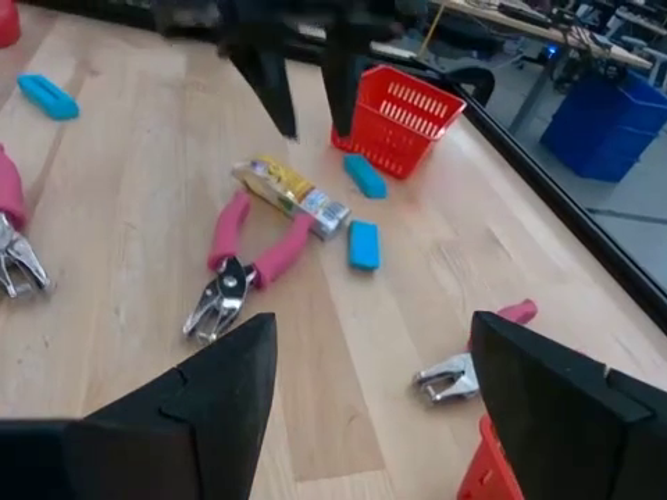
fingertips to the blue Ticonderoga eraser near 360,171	32.9 centimetres
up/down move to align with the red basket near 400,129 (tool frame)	1.5 centimetres up
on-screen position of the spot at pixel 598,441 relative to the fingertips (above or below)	below
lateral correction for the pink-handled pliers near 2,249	left
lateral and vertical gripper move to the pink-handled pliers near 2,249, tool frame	18.6 centimetres left; 2.7 centimetres down
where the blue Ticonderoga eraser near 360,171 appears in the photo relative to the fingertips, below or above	above
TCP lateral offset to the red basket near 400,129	5.5 centimetres right
